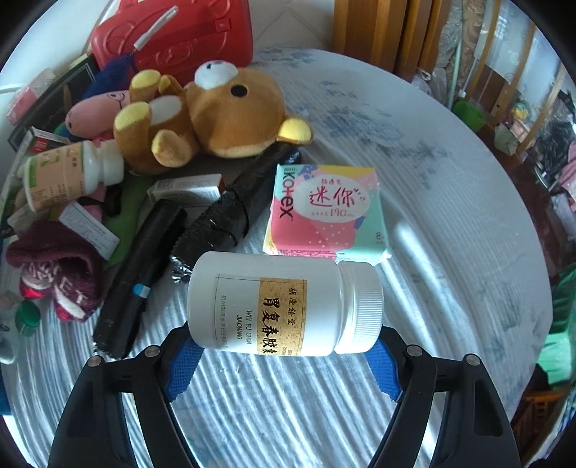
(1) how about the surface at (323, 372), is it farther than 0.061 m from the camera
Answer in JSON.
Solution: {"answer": true}
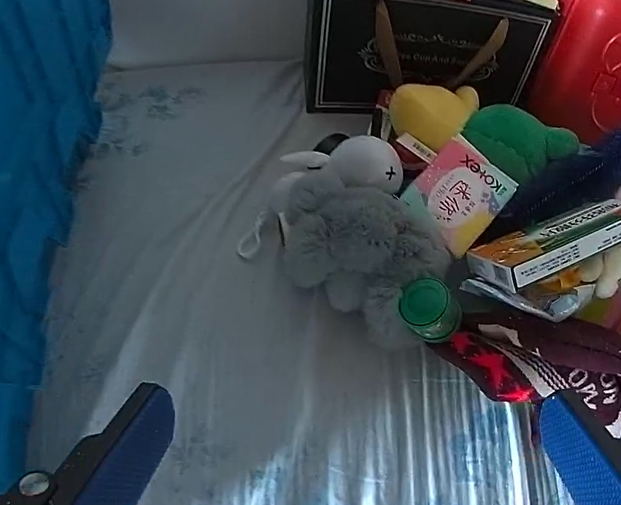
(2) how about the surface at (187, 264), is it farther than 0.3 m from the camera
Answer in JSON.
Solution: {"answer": true}
